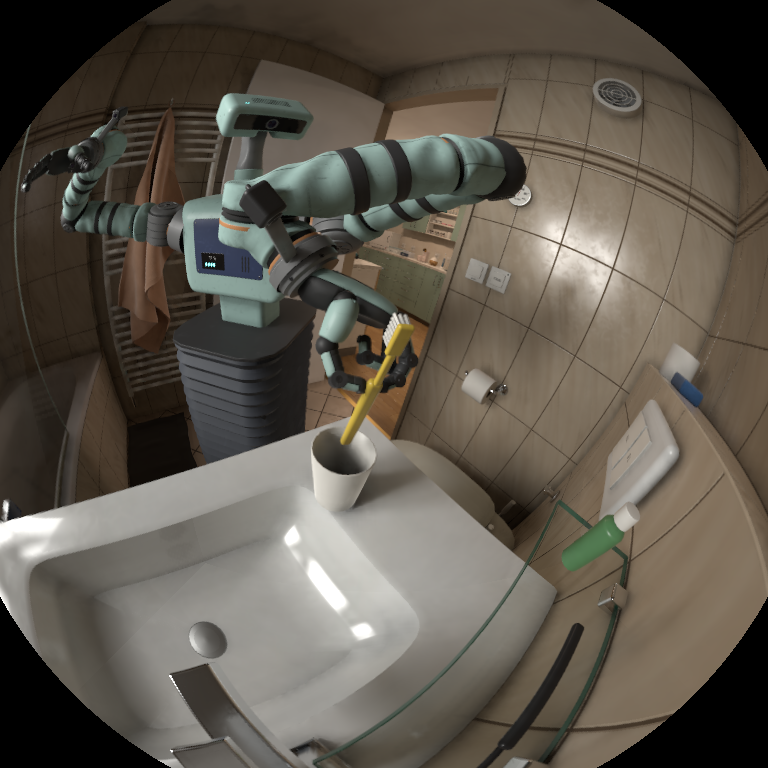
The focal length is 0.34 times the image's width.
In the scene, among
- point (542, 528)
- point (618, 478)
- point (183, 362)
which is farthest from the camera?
point (542, 528)

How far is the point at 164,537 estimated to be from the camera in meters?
0.224

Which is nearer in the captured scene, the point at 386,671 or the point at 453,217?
the point at 386,671

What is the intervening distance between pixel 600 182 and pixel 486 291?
25.04 inches

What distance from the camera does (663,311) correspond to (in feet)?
1.517

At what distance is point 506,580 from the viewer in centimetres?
27.4

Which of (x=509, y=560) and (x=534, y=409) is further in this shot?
(x=534, y=409)

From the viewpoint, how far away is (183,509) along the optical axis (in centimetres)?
25.2

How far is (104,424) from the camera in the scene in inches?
28.31

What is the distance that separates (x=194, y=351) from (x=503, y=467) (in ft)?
3.859

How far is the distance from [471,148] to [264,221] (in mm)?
215

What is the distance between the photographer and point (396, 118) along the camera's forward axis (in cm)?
147.7

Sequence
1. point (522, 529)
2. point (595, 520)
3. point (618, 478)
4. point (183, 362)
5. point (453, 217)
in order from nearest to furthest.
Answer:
1. point (618, 478)
2. point (595, 520)
3. point (183, 362)
4. point (522, 529)
5. point (453, 217)

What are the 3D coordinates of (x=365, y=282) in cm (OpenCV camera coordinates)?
(-15.3, -84.0, 207.7)

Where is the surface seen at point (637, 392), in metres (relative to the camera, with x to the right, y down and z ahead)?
(0.744, 0.025, 0.523)

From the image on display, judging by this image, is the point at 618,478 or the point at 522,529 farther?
the point at 522,529

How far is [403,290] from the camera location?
12.459 feet

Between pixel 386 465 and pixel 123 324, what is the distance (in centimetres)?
140.5

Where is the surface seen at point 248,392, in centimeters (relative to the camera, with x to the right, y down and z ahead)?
(-30.4, 1.9, 54.0)

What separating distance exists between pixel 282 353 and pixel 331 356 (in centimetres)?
41.6

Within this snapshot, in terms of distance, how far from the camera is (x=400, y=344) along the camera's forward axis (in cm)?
17.3

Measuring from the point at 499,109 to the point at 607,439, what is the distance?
4.307 ft

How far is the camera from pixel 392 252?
3940mm
